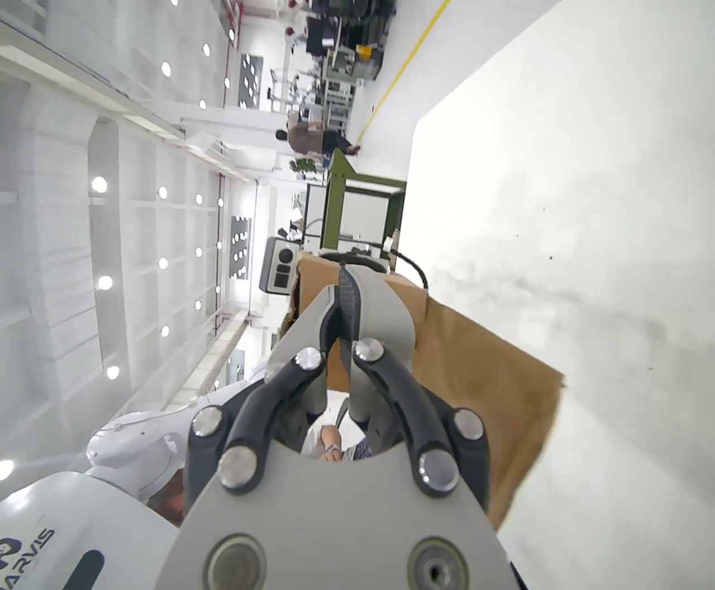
Tell me how far into the scene the spot at (106, 148) sits, measured from the camera.
a. 177 cm
b. 381 cm
b
In this image, which is closer: the spot at (439, 159) or the spot at (125, 227)?
a. the spot at (439, 159)
b. the spot at (125, 227)
a
How far does the camera sit from the spot at (103, 114)?
a. 363 cm
b. 175 cm
a
Compute the depth of the spot at (259, 224) in camera coordinates.
a. 1007 cm
b. 674 cm
c. 450 cm
d. 301 cm
b
From where the camera sits, does the spot at (577, 328) lie nearer than the spot at (211, 31)?
a. Yes
b. No
a
